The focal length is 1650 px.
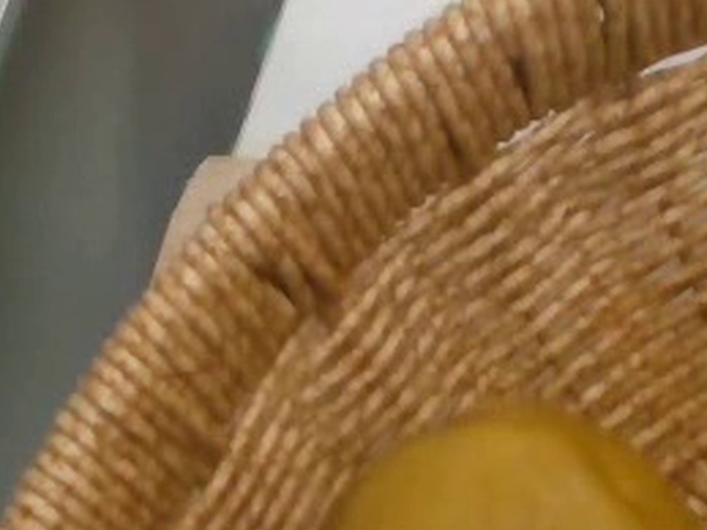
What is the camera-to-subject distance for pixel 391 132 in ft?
0.789

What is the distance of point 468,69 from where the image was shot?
240 mm

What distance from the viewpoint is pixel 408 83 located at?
24.0 centimetres

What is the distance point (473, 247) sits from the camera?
0.805 feet

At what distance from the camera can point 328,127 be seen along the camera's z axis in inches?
9.46

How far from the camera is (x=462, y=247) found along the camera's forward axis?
0.805 ft

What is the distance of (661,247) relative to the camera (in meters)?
0.245

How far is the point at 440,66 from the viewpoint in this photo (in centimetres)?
24.0
